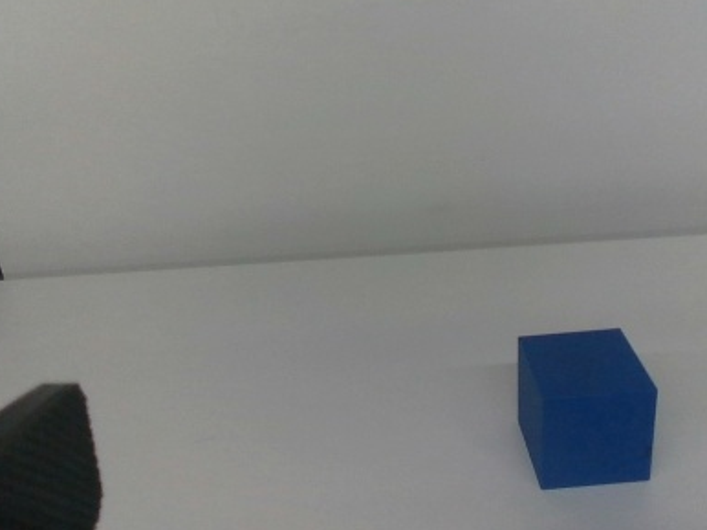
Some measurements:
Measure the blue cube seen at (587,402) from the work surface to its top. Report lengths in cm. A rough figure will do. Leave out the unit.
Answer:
5
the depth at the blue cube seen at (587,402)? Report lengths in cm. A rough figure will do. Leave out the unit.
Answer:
35
